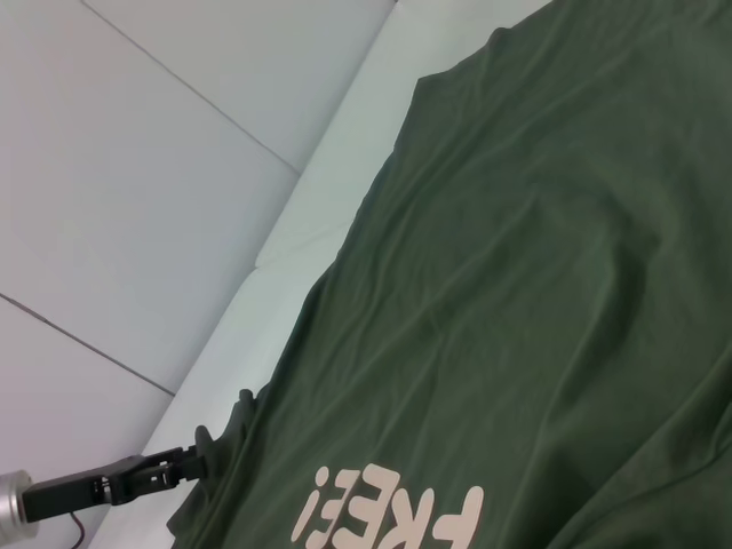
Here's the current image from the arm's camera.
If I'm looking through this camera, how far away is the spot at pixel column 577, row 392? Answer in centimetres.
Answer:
31.6
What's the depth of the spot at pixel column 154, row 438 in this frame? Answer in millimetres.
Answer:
896
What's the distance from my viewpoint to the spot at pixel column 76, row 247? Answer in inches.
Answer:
35.3
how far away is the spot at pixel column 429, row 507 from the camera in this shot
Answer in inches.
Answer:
14.3
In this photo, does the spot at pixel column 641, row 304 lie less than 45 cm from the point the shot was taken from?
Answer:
Yes
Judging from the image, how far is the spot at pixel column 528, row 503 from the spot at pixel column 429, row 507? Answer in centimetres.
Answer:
9.3
